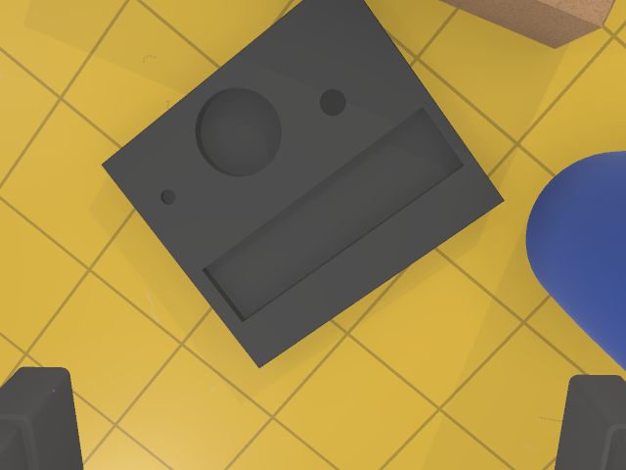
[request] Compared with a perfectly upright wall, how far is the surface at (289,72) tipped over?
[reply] 90 deg.
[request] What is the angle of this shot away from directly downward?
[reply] 11 deg.
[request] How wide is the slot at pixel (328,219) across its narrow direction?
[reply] 1 in.
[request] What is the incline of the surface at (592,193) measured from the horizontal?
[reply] 88 deg.
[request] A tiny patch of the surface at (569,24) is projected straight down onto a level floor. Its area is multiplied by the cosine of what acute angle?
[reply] 90 deg.
